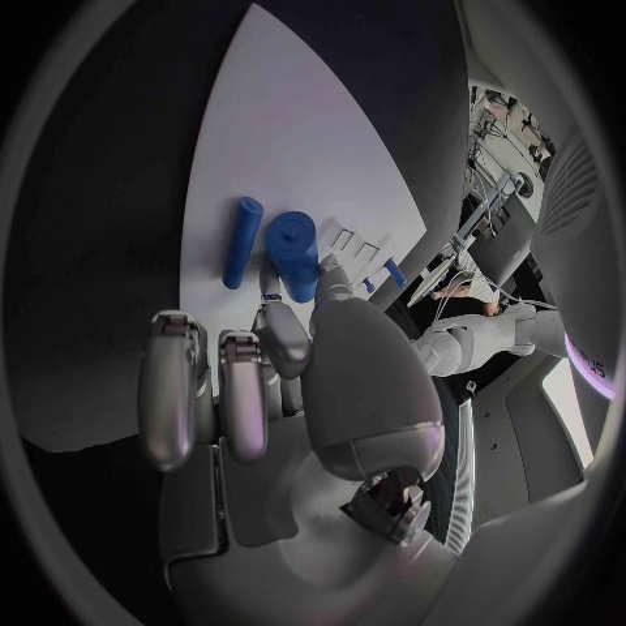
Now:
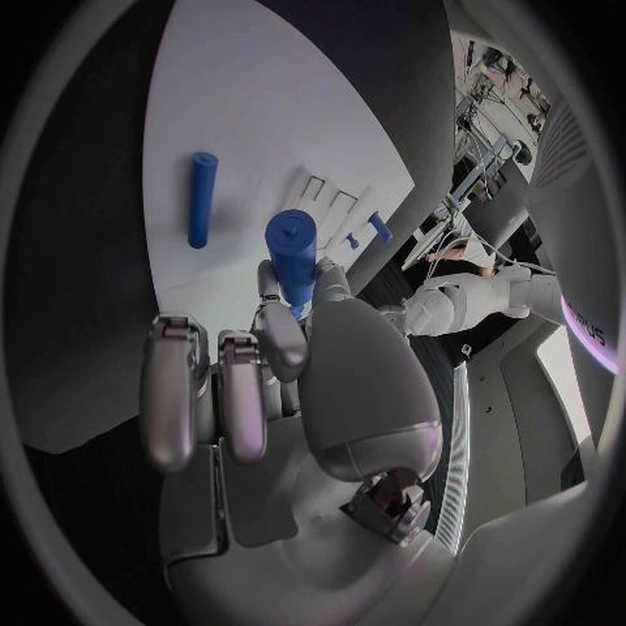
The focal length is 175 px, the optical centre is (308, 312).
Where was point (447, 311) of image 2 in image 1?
[455, 352]
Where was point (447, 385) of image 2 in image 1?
[452, 423]
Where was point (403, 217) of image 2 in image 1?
[414, 259]
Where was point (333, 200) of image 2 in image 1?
[358, 251]
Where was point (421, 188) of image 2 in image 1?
[432, 232]
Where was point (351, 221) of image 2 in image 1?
[369, 266]
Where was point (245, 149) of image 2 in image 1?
[286, 198]
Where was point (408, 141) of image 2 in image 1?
[424, 191]
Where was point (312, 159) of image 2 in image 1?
[342, 211]
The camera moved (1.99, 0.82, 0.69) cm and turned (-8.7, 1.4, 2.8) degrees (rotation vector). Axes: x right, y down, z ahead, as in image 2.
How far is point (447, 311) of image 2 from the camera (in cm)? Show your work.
In image 1: (455, 352)
Lens distortion: too large to triangulate
Depth by eye ≈ 31.6 cm
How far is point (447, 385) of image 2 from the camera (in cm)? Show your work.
In image 1: (452, 423)
Lens distortion: too large to triangulate
Depth by eye ≈ 195.3 cm
